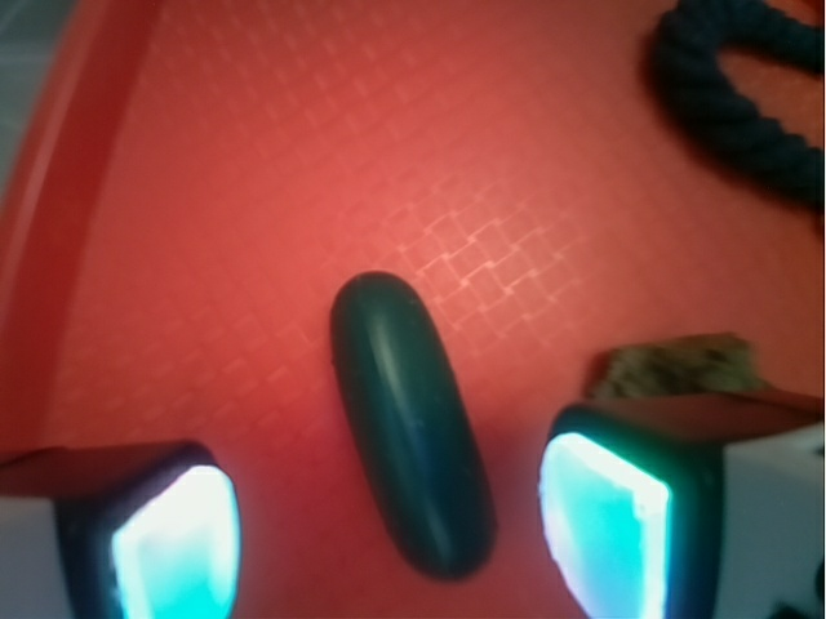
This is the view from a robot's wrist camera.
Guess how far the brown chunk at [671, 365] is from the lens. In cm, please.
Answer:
Somewhere near 9.0 centimetres.
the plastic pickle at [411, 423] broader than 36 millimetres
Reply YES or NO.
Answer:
NO
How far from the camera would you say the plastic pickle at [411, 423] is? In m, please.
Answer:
It's about 0.085 metres away.
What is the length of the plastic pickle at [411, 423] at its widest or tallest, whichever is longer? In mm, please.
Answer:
About 69 millimetres, I think.
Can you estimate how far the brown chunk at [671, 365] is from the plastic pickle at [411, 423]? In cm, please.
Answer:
They're about 5.8 centimetres apart.
